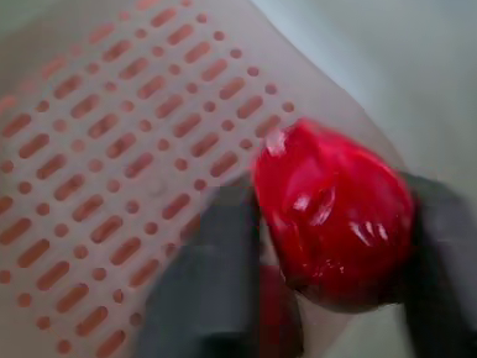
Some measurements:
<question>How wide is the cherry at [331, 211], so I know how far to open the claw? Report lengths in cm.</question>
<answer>Roughly 2.8 centimeters.</answer>
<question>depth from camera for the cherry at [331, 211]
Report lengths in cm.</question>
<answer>Roughly 7.1 centimeters.</answer>
